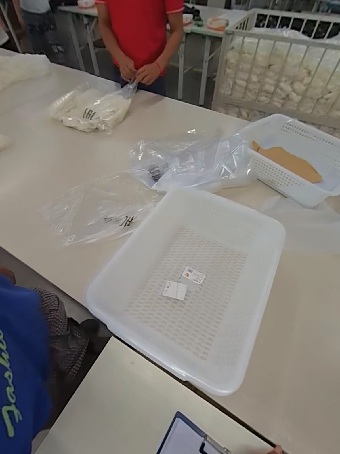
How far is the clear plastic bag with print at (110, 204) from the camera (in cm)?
79.3
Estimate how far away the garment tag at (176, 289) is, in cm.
59.7
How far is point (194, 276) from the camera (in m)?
0.63
